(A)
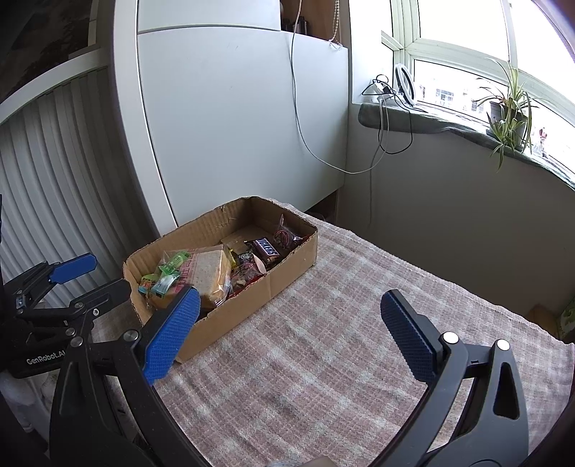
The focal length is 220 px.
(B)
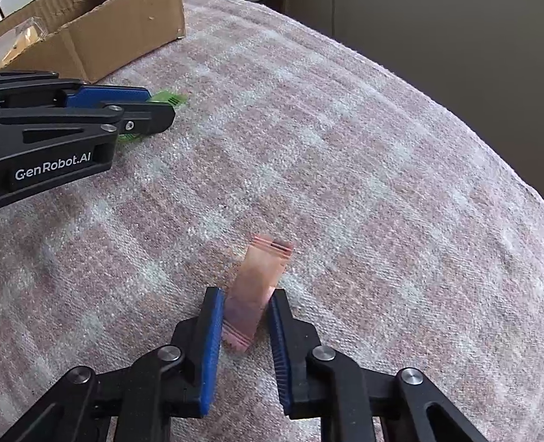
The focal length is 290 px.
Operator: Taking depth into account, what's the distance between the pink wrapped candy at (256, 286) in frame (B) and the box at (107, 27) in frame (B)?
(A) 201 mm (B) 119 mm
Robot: A
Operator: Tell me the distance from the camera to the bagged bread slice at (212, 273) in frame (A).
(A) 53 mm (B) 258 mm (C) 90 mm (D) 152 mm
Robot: B
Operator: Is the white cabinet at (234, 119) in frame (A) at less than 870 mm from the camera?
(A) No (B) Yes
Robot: B
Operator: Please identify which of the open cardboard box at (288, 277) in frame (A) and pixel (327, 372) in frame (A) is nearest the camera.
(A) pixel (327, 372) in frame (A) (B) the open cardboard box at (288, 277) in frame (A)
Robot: A
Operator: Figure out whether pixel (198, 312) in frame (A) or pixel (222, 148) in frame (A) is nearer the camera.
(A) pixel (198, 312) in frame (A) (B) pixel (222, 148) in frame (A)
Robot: A
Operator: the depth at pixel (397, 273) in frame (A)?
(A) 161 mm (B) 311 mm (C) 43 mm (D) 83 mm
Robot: B
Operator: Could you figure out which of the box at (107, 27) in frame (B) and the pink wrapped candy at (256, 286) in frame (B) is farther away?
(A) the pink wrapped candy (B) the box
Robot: B
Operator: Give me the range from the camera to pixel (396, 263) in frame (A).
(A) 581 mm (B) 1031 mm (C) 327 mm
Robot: C
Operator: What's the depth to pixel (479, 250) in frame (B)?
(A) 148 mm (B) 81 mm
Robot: A
